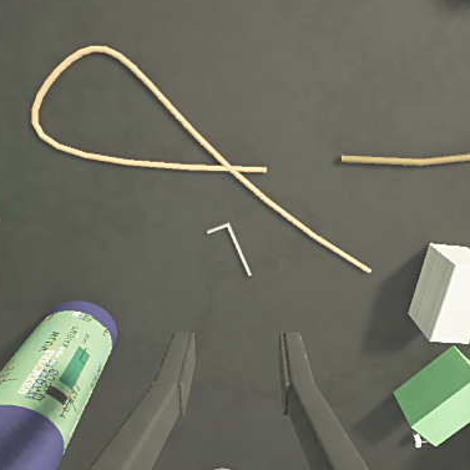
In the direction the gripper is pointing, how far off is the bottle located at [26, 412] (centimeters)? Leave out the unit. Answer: 2.7
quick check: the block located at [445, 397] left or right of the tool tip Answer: right
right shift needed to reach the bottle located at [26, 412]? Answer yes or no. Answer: no
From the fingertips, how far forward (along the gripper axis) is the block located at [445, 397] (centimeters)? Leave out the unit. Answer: 11.4
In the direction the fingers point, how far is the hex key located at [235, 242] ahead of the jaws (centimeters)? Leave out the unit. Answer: 14.0
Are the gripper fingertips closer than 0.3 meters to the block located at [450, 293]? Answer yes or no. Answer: yes
